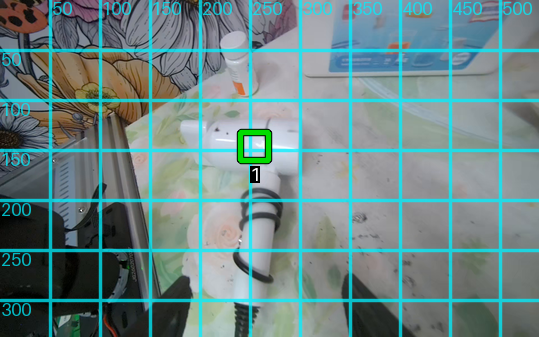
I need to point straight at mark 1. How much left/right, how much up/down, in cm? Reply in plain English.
Go 1.3 cm left and 2.1 cm up.

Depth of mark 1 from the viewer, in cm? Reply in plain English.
Roughly 21.2 cm from the viewpoint.

